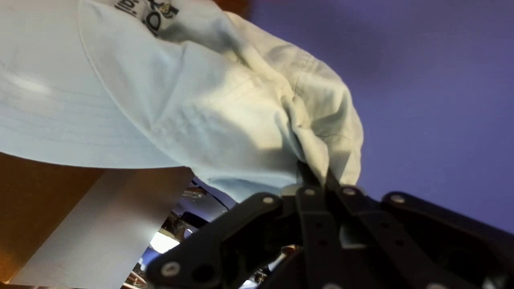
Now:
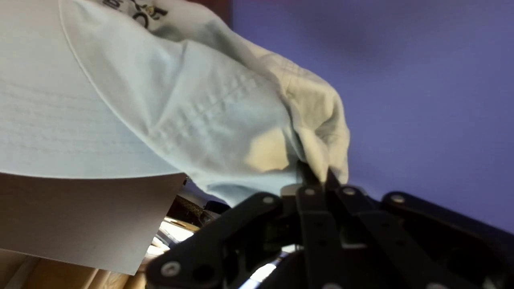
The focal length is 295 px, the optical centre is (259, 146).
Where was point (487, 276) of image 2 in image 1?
on the gripper
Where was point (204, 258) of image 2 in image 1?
on the gripper
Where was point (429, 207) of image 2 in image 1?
on the gripper
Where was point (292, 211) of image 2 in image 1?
on the gripper
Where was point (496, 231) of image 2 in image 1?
on the gripper
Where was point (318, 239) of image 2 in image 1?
on the gripper
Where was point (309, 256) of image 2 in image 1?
on the gripper
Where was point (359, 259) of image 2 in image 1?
on the gripper
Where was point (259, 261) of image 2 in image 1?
on the gripper
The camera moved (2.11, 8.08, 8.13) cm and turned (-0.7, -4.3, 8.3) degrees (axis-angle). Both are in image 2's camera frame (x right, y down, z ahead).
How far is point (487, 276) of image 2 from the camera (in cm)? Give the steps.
Same point in image 1: it moves with the camera, so can't triangulate
Estimated depth ≈ 9.3 cm
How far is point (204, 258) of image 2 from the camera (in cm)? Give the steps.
Same point in image 1: it moves with the camera, so can't triangulate
Estimated depth ≈ 8.9 cm
